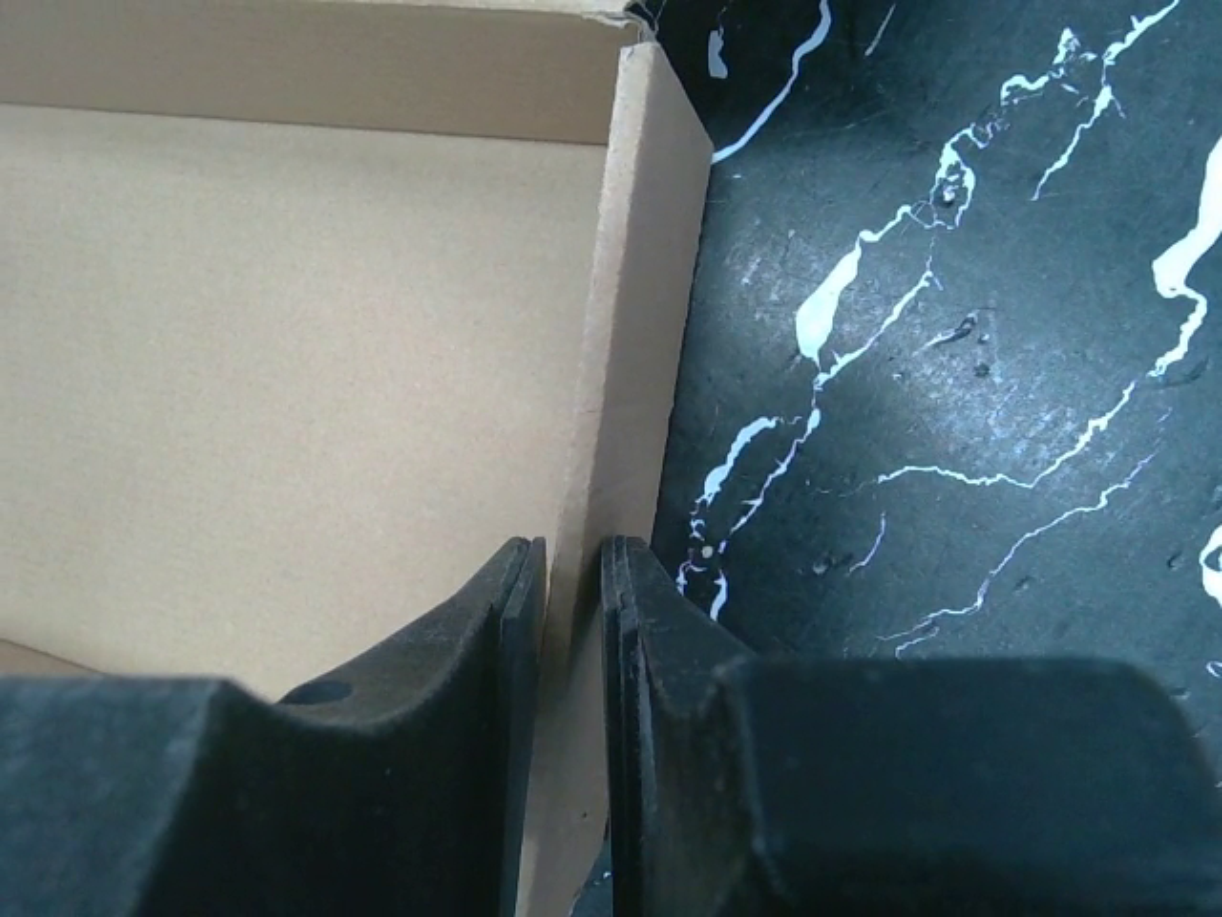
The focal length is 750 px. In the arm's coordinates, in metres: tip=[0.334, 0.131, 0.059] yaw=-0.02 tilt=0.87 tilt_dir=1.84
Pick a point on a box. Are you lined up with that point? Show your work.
Box: at (346, 258)
Where the gripper would land, going straight down: (630, 522)
Gap right in the image ~ -0.078 m
Gap up in the image ~ 0.069 m
Image right, in the arm's axes = (cos(yaw), sin(yaw)) = (cos(-0.02), sin(-0.02)) = (1.000, -0.020)
Image up, in the arm's axes = (-sin(yaw), cos(yaw)) = (0.020, 1.000)
Move = gap right * image right + gap up * image up = -0.078 * (1.000, -0.020) + 0.069 * (0.020, 1.000) = (-0.077, 0.071) m
Goal = tip + move = (0.334, 0.131) + (-0.077, 0.071) = (0.257, 0.202) m
Length of the move = sqrt((-0.077)**2 + 0.071**2) = 0.105 m
Lined up (within 0.02 m)? 0.105 >= 0.02, so no
